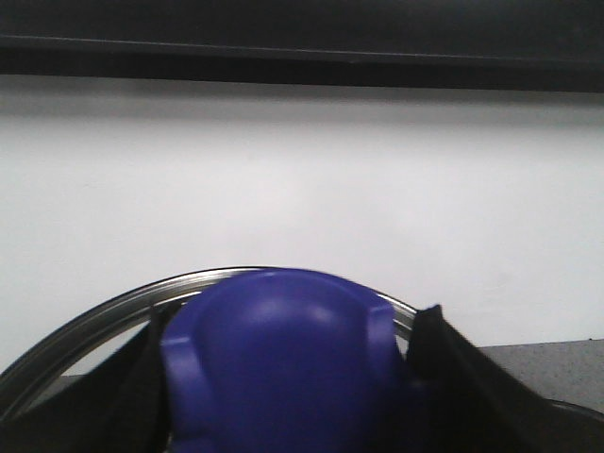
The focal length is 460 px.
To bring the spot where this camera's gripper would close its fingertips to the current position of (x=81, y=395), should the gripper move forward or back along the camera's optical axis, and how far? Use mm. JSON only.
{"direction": "back", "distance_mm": 45}

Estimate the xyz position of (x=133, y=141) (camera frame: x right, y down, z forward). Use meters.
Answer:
(-0.130, -0.051, 0.360)

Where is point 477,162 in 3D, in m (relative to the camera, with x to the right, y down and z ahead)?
(0.156, -0.040, 0.417)

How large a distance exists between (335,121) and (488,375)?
1.029ft

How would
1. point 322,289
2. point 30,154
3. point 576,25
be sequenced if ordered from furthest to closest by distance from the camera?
point 30,154 > point 576,25 > point 322,289

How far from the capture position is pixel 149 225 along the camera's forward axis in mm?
395

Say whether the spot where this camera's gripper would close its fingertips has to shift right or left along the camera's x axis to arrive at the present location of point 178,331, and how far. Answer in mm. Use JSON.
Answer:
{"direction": "left", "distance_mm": 25}

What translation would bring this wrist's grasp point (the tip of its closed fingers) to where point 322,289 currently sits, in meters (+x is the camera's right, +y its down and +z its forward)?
(0.005, -0.012, 0.002)

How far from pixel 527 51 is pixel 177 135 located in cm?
25.6

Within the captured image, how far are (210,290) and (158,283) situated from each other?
2.57 inches

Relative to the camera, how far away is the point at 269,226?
0.41m

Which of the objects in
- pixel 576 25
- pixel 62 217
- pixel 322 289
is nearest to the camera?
pixel 322 289

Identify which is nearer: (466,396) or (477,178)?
(466,396)

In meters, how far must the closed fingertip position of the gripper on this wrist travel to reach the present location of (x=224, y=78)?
0.21

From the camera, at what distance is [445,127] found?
15.65 inches

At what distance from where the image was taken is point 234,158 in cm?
38.0

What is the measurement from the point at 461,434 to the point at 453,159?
13.94 inches

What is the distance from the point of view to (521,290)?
494 millimetres

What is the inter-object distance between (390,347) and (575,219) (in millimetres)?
430

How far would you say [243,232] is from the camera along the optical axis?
1.354 feet

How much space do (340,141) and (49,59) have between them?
215 mm

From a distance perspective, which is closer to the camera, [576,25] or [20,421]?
[20,421]

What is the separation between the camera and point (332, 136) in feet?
1.26

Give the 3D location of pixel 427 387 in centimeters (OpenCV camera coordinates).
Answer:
(2.7, 3.8, 9.9)

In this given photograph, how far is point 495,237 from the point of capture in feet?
1.50

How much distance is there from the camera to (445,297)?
48.3cm

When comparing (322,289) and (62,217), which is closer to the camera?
(322,289)
